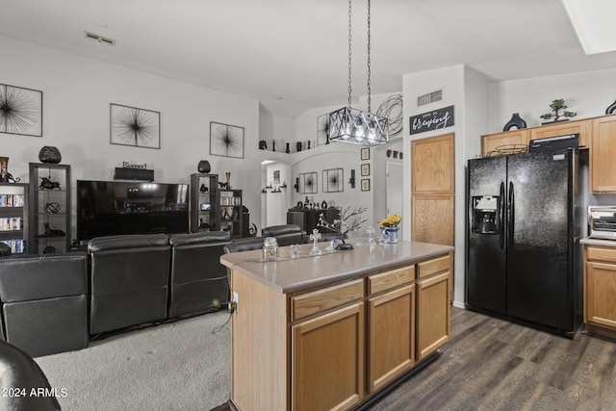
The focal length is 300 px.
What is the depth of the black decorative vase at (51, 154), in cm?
455.9
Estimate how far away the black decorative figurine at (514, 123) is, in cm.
384.0
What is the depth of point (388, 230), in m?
2.736
